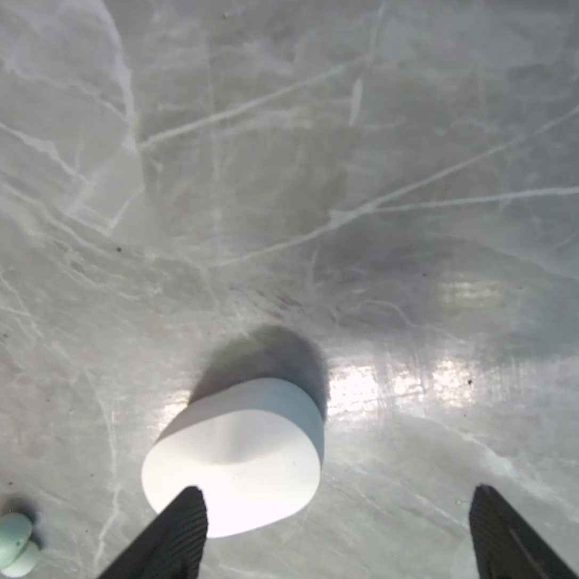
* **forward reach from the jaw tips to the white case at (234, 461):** 15 millimeters
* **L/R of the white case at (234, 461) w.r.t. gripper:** left
